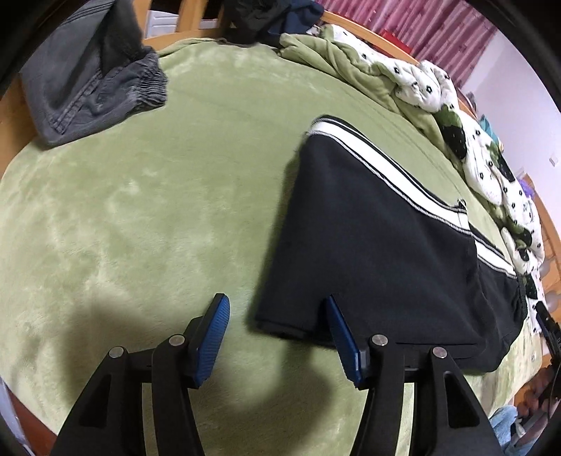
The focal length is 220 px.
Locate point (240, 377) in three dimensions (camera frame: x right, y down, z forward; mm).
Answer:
(-19, 73, 100)

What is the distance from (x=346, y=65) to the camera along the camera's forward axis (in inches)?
19.32

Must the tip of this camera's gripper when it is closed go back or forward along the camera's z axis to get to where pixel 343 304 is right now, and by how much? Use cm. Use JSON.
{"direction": "back", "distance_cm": 2.7}

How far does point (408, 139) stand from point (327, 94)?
0.803ft

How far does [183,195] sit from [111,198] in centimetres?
5.7

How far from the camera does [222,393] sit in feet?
0.30

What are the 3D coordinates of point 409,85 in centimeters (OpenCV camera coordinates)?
(44.0, -51.7, 46.2)

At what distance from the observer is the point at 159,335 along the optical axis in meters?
0.10

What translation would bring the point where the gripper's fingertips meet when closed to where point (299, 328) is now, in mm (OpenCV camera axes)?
(14, 13, -16)

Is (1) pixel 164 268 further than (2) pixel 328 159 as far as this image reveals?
No

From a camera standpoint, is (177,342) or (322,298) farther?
(322,298)

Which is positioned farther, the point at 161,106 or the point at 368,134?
the point at 368,134

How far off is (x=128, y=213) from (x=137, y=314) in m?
0.07

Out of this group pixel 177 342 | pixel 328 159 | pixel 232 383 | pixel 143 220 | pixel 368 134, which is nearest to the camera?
pixel 177 342

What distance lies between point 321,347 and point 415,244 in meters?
0.15

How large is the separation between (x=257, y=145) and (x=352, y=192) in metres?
0.10

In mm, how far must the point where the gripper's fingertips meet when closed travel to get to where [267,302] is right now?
14

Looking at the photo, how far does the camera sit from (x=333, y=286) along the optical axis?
0.14m

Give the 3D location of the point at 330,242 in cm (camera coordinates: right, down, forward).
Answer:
(3.8, 0.0, 14.9)

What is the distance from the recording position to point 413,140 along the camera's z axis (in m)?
0.45

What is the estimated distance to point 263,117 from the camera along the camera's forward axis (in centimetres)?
23.9

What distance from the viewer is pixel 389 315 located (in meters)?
0.14

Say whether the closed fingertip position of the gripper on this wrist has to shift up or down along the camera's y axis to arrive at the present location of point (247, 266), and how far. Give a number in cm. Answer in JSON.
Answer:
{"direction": "up", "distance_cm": 2.0}

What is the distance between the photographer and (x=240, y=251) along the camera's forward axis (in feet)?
0.45

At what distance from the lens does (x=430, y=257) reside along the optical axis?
0.19 meters

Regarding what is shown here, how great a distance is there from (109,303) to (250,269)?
3.56 inches

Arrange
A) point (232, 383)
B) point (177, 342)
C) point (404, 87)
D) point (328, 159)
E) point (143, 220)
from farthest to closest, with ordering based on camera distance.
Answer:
point (404, 87) → point (328, 159) → point (143, 220) → point (232, 383) → point (177, 342)
